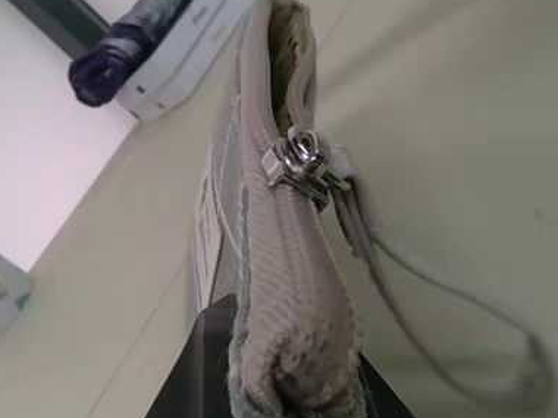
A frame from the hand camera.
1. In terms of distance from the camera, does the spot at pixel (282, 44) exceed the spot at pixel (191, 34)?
No
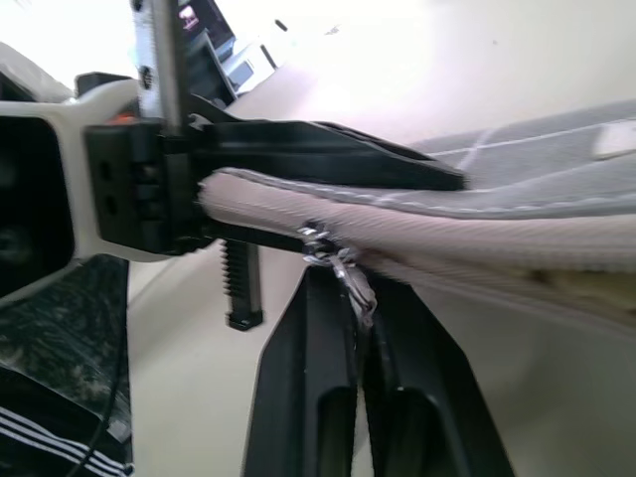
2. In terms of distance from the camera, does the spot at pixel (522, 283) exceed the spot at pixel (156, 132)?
No
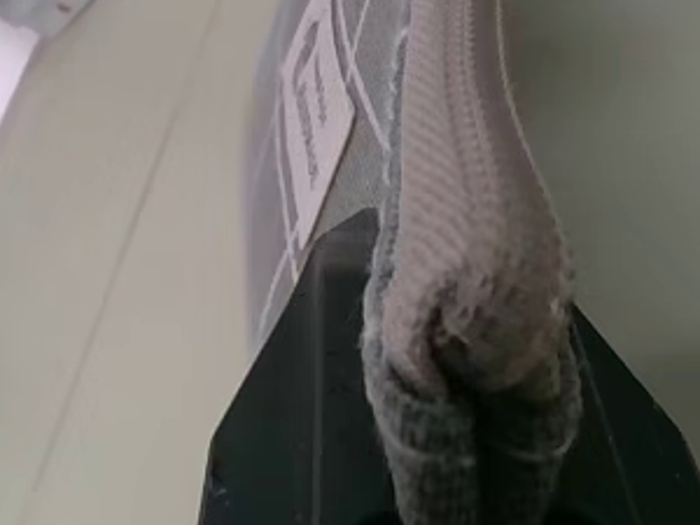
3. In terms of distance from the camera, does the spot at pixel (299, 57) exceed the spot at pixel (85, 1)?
No
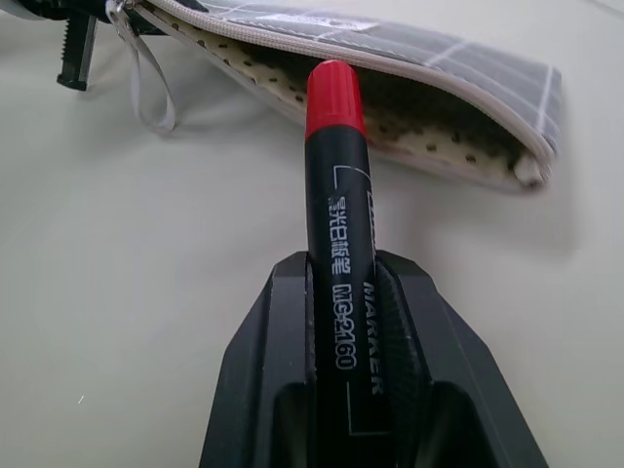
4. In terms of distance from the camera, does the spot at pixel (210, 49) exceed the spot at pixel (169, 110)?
No
